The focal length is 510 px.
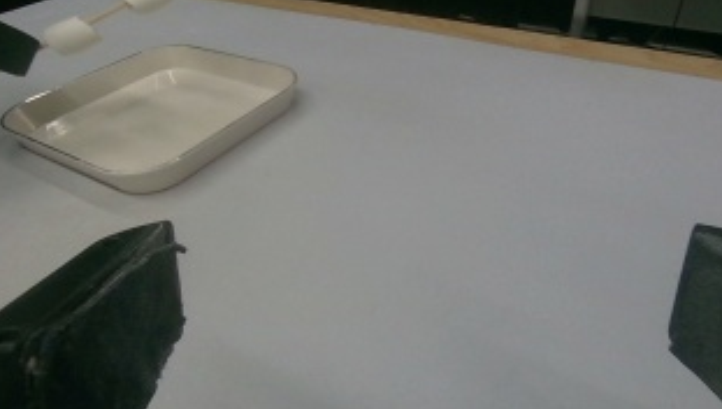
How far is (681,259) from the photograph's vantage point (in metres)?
0.222

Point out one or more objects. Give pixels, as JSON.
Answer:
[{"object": "tray", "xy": [230, 110]}]

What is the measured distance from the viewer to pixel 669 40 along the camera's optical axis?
149.9 centimetres

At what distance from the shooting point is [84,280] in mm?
67

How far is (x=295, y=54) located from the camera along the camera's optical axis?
42.9cm

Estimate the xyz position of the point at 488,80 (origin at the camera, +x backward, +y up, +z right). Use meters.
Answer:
(-0.373, 0.092, 0.095)

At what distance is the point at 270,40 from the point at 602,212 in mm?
327

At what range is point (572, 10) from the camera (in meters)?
1.609

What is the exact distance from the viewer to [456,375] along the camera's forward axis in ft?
0.604

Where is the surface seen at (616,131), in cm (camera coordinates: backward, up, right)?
(-30.8, 4.5, 15.8)

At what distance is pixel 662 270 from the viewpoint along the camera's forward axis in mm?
217

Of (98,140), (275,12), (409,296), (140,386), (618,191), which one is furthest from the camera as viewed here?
(275,12)

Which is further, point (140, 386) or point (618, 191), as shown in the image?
point (618, 191)

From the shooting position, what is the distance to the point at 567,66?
38.5 cm

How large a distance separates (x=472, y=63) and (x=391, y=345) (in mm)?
270

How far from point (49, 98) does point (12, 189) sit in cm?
8.6

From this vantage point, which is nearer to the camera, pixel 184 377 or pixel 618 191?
pixel 184 377

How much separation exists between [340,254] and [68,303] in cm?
17.7
